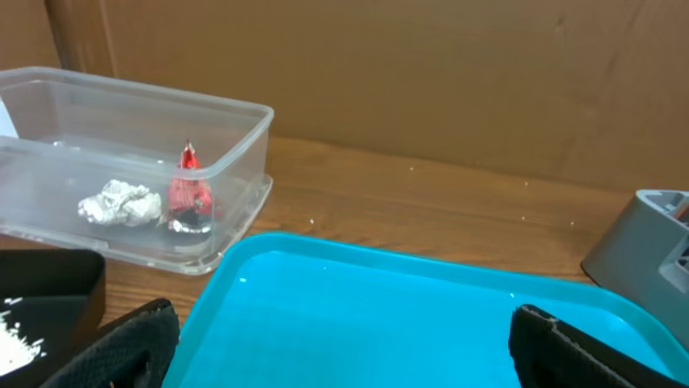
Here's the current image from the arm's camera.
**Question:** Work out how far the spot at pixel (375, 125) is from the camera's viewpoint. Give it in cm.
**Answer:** 59.4 cm.

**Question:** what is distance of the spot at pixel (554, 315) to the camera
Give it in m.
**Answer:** 0.335 m.

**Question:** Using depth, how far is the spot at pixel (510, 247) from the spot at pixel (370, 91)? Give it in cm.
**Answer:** 31.5 cm.

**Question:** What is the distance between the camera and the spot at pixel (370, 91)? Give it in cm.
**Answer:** 56.5 cm.

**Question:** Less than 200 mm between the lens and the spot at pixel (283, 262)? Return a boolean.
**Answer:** False

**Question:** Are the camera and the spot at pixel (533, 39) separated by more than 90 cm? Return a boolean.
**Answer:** False

